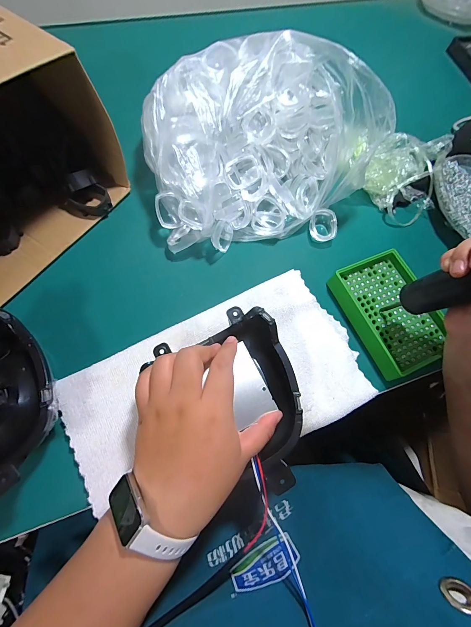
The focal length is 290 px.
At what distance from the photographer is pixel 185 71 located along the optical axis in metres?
0.303

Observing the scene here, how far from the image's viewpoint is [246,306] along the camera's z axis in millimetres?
327

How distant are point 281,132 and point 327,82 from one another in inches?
2.72

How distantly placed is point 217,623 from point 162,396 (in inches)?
6.64

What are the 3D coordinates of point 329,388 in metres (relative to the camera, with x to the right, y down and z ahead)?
(0.098, 0.079, 0.299)

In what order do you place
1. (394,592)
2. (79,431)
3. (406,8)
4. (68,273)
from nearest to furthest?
(394,592)
(79,431)
(68,273)
(406,8)

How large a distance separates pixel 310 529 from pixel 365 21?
1.020 m

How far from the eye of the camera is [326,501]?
0.272 meters

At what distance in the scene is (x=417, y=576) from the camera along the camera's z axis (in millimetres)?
193

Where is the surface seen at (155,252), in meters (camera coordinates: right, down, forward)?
(-0.102, -0.077, 0.364)

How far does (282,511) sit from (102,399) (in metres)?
0.211

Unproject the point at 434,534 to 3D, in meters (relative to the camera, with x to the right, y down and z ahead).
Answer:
(0.154, 0.171, 0.220)

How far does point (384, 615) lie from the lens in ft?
0.590

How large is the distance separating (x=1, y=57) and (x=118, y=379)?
28.8cm

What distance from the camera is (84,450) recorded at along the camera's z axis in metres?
0.271

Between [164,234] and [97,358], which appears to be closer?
[97,358]

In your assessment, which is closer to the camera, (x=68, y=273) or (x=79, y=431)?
(x=79, y=431)

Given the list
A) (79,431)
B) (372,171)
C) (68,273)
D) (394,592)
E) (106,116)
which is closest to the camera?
(394,592)

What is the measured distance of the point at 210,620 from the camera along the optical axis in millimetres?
212

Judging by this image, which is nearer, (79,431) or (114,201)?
(79,431)

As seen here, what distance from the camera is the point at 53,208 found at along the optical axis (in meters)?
0.366

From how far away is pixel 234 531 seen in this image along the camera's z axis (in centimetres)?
28.6

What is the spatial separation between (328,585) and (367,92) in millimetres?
442
